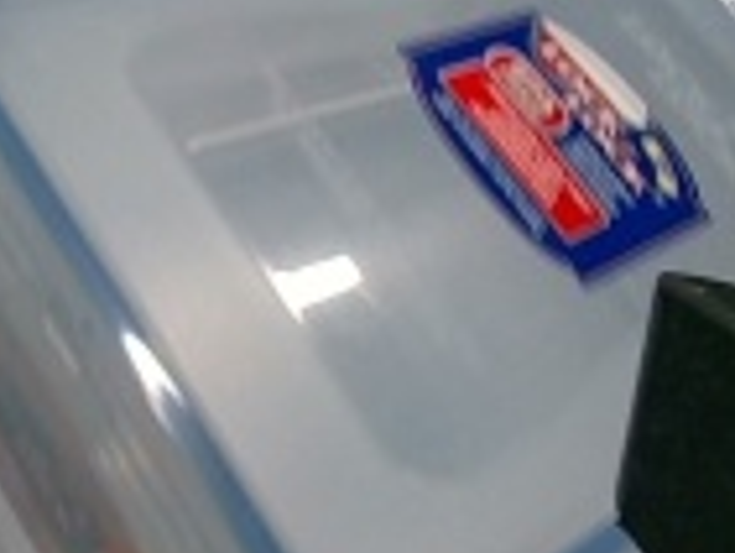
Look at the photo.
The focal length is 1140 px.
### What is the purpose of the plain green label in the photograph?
The label is blue and red, not green.

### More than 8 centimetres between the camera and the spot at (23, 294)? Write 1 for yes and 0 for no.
1

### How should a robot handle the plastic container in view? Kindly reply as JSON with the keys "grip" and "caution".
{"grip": "Hold it by opposite sides with moderate, even pressure", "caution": "Avoid squeezing hard or scraping the label, as the plastic may be smooth and flexible"}

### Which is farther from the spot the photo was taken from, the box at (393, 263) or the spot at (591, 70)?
The spot at (591, 70) is deeper.

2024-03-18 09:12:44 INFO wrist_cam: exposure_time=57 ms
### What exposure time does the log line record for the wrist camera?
The recorded exposure time is 57 ms.

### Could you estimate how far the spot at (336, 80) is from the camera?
Maybe 18.7 centimetres.

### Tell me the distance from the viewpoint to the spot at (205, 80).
The spot at (205, 80) sits about 17.3 centimetres away.

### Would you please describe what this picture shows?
The picture is a blurry close-up of a translucent plastic container with a blue and red label on its top surface, and a dark, angular object at the right edge.

